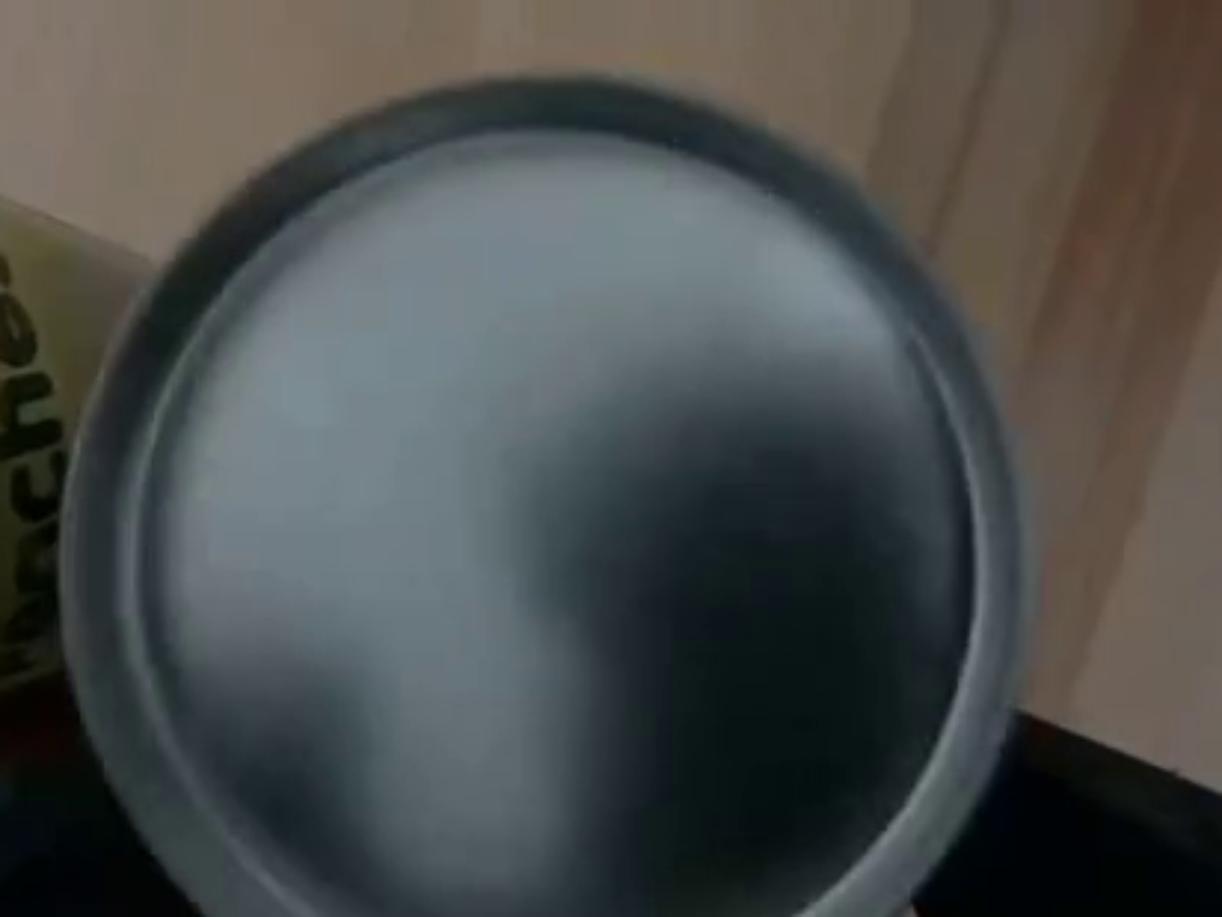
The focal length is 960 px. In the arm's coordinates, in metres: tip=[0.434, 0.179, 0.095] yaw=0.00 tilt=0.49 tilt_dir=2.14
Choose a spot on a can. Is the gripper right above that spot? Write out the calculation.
Can: pixel (547, 547)
Where the gripper would land: (579, 712)
Error right in the image ≈ 0.006 m, ignoring height (the point only appears left of the landing spot because of the viewpoint)
Error up in the image ≈ 0.016 m
Image right, in the arm's axes = (cos(yaw), sin(yaw)) = (cos(0.00), sin(0.00)) = (1.000, 0.000)
Image up, in the arm's axes = (-sin(yaw), cos(yaw)) = (0.000, 1.000)
Move = error right × image right + error up × image up = 0.006 × (1.000, 0.000) + 0.016 × (0.000, 1.000) = (0.006, 0.016) m
Target = tip + move = (0.434, 0.179) + (0.006, 0.016) = (0.440, 0.195) m
Length of the move = √(0.006² + 0.016²) = 0.017 m
Lined up (within 0.02 m)? 0.017 < 0.02, so yes
